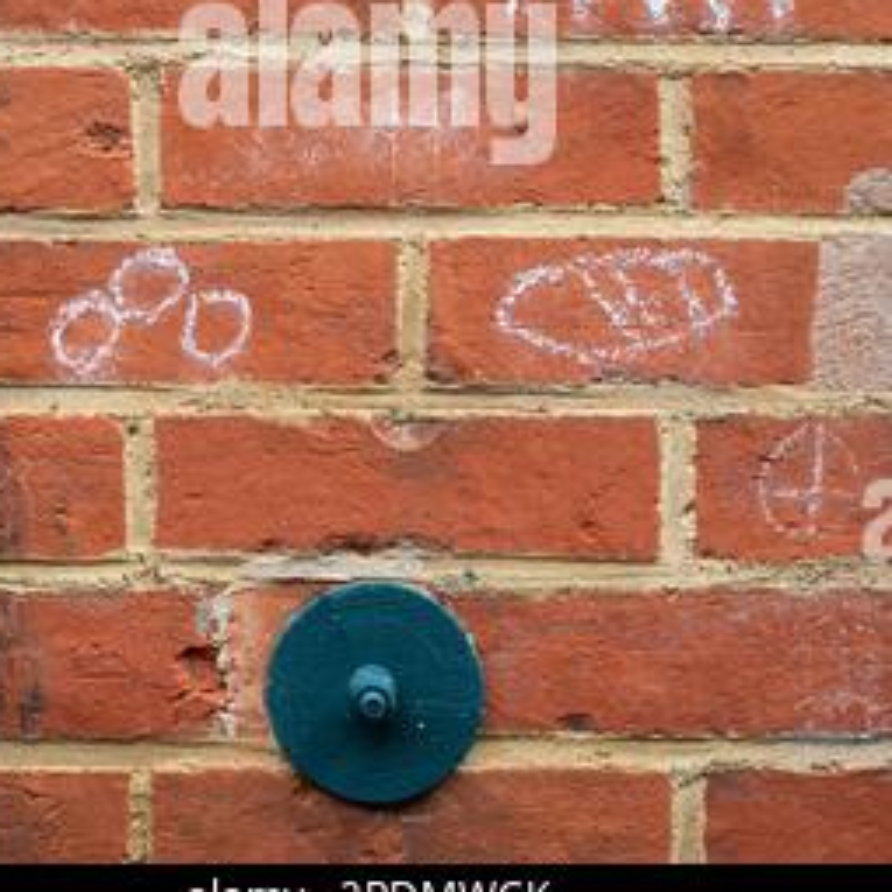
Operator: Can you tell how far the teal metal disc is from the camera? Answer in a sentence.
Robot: The teal metal disc sits about 1142 millimetres away.
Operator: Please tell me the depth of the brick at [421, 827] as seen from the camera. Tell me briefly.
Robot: Roughly 1168 millimetres.
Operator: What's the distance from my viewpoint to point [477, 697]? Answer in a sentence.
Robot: The depth is 1156 millimetres.
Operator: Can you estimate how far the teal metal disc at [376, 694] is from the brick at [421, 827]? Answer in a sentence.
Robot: That's roughly 69 millimetres.
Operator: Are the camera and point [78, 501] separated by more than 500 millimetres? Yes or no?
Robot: Yes.
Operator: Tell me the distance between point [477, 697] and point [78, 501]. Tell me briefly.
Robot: Around 186 millimetres, point to point.
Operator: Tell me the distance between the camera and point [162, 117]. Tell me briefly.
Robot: Roughly 1147 millimetres from the viewpoint.
